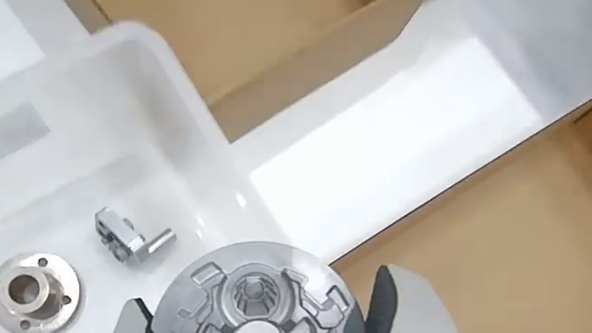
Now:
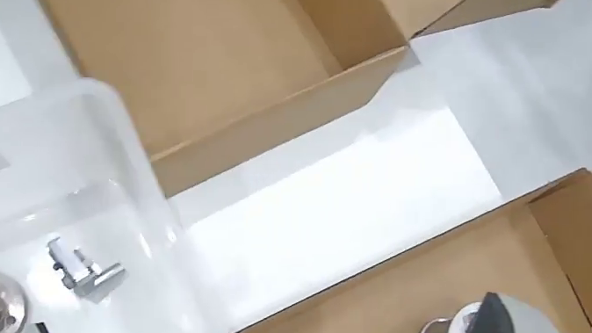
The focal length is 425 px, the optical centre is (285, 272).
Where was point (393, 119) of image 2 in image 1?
[422, 54]
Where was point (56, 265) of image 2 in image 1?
[107, 237]
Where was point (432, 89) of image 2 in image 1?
[456, 20]
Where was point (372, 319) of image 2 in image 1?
[430, 260]
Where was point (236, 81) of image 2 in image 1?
[260, 31]
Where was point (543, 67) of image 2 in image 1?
[535, 11]
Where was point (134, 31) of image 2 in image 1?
out of view
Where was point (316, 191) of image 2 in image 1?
[357, 135]
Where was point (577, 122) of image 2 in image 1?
[576, 63]
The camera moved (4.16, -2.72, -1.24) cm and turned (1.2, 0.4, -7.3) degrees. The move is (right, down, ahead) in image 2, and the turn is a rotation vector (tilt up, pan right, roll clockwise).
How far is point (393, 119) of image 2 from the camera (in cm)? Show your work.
Match in image 1: (422, 54)
Lens distortion: too large to triangulate
Depth ~ 37.5 cm
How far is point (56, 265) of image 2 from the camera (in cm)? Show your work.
Match in image 1: (107, 237)
Lens distortion: small
With the camera's turn undone = (107, 237) rotated by (-1.2, -0.4, 7.3) degrees = (109, 223)
Disparity in x = 109 - 56 = 53 px
Pixels from centre = 109 - 285 = -176 px
Depth = (focal length * move right - pixels from centre * move ahead) / disparity = (425 * 4.16 - (-176) * (-1.24)) / 53 = (1768 - 218.24) / 53 = 1549.76 / 53 = 29.2 cm
